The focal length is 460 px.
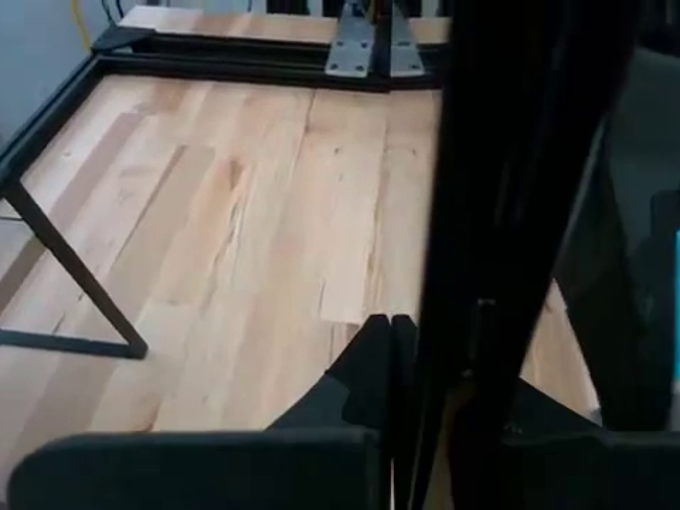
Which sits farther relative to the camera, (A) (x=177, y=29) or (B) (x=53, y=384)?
(A) (x=177, y=29)

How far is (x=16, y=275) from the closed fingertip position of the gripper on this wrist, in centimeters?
21.6

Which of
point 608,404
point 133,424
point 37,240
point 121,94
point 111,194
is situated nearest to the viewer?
point 608,404

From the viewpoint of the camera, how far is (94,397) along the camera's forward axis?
1.135ft

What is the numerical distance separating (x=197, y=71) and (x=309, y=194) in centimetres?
27.0

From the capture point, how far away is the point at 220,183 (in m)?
0.49

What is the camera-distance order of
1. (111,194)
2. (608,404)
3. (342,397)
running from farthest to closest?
(111,194)
(608,404)
(342,397)

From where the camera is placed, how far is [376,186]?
1.566 feet

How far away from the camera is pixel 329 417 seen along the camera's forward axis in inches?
2.37

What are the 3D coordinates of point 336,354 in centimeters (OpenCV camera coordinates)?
(-0.2, 7.8, 36.0)

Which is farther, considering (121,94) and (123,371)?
(121,94)

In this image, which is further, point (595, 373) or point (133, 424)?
point (133, 424)

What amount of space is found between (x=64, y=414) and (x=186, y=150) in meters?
0.29

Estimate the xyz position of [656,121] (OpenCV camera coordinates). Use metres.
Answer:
(0.073, -0.031, 0.101)

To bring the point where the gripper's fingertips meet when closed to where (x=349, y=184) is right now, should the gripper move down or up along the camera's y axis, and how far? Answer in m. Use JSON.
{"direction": "up", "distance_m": 0.093}

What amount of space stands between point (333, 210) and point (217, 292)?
0.14 meters

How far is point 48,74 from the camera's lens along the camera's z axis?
2.13 m

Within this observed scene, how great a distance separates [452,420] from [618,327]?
0.06 m

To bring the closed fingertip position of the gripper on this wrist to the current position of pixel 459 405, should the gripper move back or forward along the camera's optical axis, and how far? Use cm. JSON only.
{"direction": "back", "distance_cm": 4.3}

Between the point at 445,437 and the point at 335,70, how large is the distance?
1.889ft

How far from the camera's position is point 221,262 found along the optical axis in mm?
420

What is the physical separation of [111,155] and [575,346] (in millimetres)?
504

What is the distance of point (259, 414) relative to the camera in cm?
33.3

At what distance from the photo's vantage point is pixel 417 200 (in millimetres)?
462

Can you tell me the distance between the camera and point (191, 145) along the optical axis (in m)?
0.53

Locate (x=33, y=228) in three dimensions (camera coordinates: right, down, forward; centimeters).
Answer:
(-15.5, -1.3, 24.0)

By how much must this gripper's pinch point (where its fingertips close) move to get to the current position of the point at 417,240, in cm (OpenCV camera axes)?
(5.6, -3.4, 32.1)
